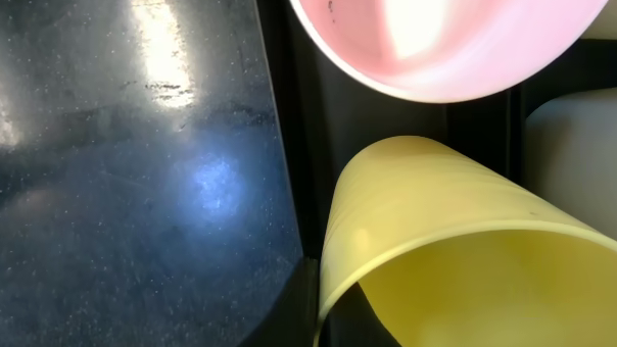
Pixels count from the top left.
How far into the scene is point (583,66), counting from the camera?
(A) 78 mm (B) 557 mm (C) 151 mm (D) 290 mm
(C) 151 mm
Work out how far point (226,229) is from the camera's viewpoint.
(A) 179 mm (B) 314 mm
(A) 179 mm
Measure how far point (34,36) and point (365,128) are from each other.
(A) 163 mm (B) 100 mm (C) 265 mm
(A) 163 mm
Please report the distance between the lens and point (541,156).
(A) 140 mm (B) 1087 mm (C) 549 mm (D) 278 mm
(A) 140 mm
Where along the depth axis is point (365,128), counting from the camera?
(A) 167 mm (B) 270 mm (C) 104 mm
(A) 167 mm
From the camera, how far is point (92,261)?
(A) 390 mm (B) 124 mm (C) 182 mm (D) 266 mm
(C) 182 mm
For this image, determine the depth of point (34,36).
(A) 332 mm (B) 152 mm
(B) 152 mm
